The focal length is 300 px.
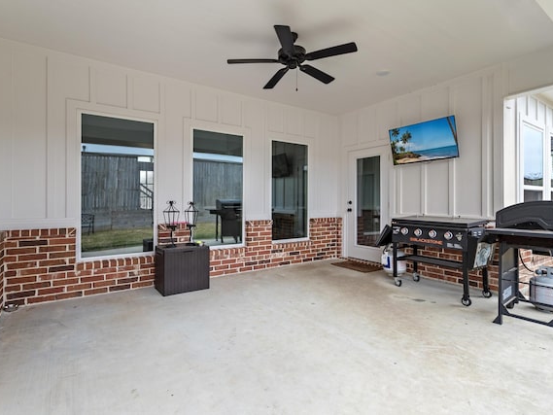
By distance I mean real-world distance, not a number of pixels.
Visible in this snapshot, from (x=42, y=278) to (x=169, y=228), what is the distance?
1582 millimetres

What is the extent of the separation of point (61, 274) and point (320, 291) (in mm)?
3315

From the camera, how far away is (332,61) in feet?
13.0

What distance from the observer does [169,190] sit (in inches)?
181

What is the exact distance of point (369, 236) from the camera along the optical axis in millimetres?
5927

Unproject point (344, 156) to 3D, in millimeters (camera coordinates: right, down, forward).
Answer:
(1444, -1071, 6420)

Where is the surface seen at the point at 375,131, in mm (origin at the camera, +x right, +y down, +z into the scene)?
(1875, -1433, 5715)

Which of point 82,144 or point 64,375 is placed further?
point 82,144

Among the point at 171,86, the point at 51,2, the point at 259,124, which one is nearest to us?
the point at 51,2

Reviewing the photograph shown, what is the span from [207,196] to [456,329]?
149 inches

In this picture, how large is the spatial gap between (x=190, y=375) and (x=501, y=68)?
16.6 ft

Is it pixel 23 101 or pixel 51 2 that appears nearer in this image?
pixel 51 2

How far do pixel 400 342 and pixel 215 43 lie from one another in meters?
3.71

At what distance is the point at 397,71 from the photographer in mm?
4269

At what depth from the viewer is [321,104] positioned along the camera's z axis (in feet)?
18.9

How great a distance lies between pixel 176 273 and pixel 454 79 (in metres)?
4.87

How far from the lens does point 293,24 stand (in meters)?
3.17

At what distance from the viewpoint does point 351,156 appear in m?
6.29

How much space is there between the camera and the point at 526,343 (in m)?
2.61

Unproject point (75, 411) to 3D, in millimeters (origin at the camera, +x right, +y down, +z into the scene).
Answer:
(-1193, 1212, 1835)

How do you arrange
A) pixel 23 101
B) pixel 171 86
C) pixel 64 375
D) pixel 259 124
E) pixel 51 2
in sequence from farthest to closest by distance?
pixel 259 124 > pixel 171 86 > pixel 23 101 > pixel 51 2 > pixel 64 375

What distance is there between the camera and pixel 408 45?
11.7ft

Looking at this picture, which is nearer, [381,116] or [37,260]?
[37,260]
